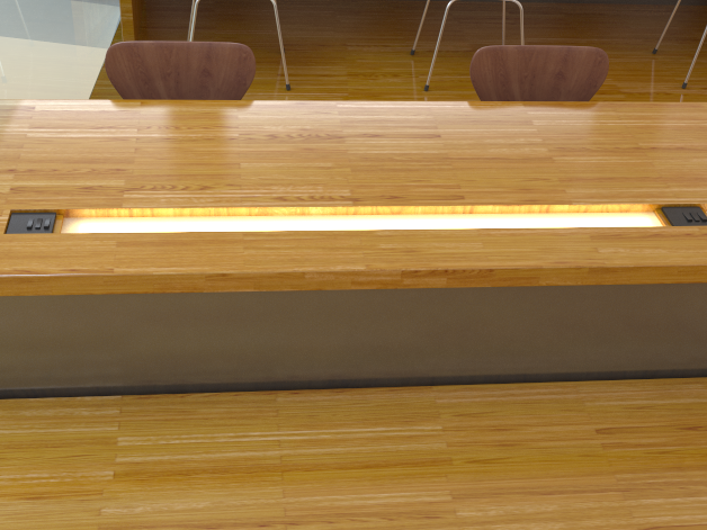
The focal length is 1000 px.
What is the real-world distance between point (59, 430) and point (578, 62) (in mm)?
1691

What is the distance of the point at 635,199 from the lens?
2276 mm

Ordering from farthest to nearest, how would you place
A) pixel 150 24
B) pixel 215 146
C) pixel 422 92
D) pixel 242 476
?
pixel 150 24 > pixel 422 92 > pixel 215 146 > pixel 242 476

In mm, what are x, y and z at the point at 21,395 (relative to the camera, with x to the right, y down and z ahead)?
(-696, 274, 2085)

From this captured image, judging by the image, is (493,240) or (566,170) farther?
(566,170)

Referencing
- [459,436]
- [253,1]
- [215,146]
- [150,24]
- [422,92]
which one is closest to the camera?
[459,436]

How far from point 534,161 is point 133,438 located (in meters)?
1.13

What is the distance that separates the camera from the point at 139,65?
8.62 feet

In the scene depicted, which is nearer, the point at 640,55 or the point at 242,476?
the point at 242,476

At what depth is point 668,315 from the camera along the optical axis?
2163mm

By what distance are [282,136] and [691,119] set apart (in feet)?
3.55

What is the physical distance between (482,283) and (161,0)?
321 cm

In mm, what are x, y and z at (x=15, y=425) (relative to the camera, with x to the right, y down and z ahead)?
(-684, 326, 2005)

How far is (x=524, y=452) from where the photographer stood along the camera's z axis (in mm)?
2029

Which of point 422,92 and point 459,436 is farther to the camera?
point 422,92

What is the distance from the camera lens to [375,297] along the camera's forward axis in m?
2.04

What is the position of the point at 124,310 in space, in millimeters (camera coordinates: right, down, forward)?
(-457, 90, 1989)

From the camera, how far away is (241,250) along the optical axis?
2.01 m

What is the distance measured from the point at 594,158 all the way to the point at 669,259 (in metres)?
0.43

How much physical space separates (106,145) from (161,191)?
0.25 meters

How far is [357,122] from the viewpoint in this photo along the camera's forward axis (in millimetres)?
2508

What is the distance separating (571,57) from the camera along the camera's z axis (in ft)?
9.08

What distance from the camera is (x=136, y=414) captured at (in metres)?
2.05
